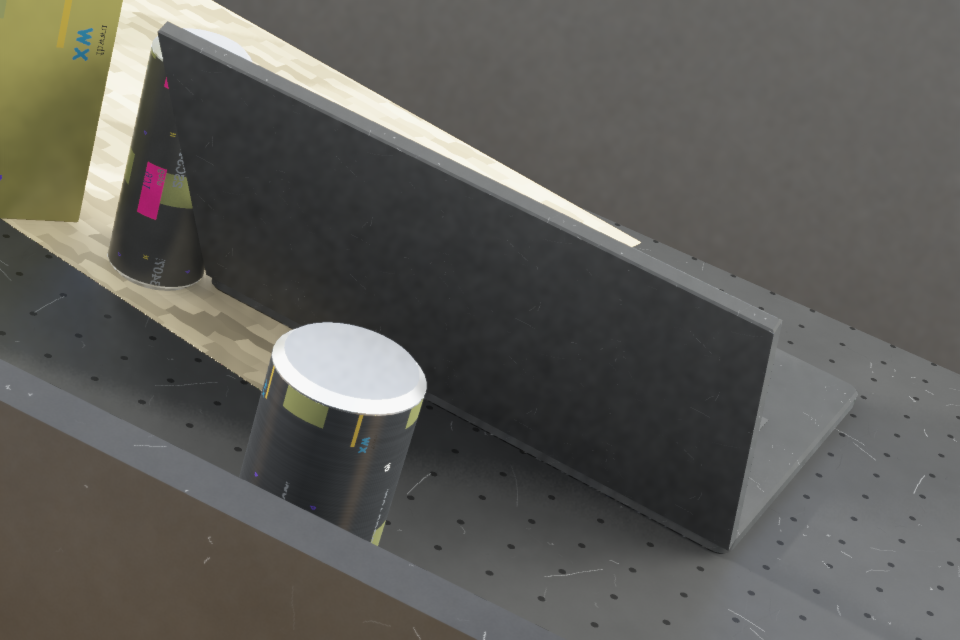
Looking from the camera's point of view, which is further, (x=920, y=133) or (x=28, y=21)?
(x=920, y=133)

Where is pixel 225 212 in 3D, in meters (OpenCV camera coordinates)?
(-0.130, -0.055, 1.048)

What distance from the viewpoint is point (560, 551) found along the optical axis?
39.06 inches

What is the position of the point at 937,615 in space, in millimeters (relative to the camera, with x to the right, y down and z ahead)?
(231, 149, 1035)

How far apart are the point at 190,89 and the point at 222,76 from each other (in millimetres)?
32

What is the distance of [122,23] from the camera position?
4.565 feet

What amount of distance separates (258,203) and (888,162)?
0.722 m

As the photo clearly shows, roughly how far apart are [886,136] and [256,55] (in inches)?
19.92

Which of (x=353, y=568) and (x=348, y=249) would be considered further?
(x=348, y=249)

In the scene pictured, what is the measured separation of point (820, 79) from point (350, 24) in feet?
1.333

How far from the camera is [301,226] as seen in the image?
1014mm

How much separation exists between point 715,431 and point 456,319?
142 mm

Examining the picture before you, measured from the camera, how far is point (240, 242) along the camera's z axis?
1.063 meters

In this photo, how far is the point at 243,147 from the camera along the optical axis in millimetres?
987

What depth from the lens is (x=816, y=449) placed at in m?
1.140

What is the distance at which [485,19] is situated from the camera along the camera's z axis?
1.687 m

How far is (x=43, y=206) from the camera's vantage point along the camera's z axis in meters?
1.125

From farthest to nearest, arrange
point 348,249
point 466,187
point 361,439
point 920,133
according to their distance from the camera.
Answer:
point 920,133
point 348,249
point 466,187
point 361,439

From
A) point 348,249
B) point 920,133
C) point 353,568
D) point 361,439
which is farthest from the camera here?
point 920,133

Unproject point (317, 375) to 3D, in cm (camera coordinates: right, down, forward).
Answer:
(-6.6, 2.3, 83.4)

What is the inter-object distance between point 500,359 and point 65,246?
26.7 cm

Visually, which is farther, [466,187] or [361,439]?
[466,187]

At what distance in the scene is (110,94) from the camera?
1291mm
